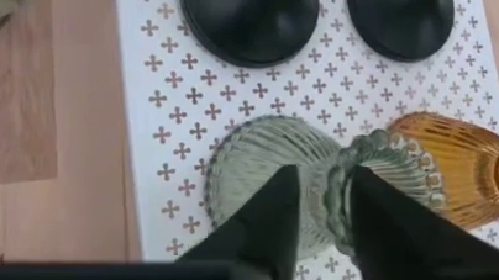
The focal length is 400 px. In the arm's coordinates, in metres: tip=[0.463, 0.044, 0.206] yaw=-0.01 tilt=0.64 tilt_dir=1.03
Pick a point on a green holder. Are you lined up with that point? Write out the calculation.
Green holder: at (259, 158)
Spot straight below the gripper: (201, 184)
Gap right in the picture ≈ 0.004 m
Gap up in the picture ≈ 0.011 m
Picture right, in the arm's axes = (cos(yaw), sin(yaw)) = (cos(-0.01), sin(-0.01)) = (1.000, -0.010)
Picture up, in the arm's axes = (-sin(yaw), cos(yaw)) = (0.010, 1.000)
Move = gap right × picture right + gap up × picture up = 0.004 × (1.000, -0.010) + 0.011 × (0.010, 1.000) = (0.004, 0.011) m
Target = tip + move = (0.463, 0.044) + (0.004, 0.011) = (0.467, 0.055) m
Length of the move = √(0.004² + 0.011²) = 0.012 m
Lined up (within 0.02 m)? 0.012 < 0.02, so yes
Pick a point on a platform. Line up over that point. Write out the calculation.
Platform: at (138, 38)
Spot straight below the gripper: (201, 184)
Gap right in the picture ≈ -0.051 m
Gap up in the picture ≈ 0.062 m
Picture right, in the arm's axes = (cos(yaw), sin(yaw)) = (cos(-0.01), sin(-0.01)) = (1.000, -0.010)
Picture up, in the arm's axes = (-sin(yaw), cos(yaw)) = (0.010, 1.000)
Move = gap right × picture right + gap up × picture up = -0.051 × (1.000, -0.010) + 0.062 × (0.010, 1.000) = (-0.050, 0.063) m
Target = tip + move = (0.463, 0.044) + (-0.050, 0.063) = (0.413, 0.107) m
Length of the move = √((-0.050)² + 0.063²) = 0.080 m
Lined up to begin with (within 0.02 m)? 0.080 ≥ 0.02, so no
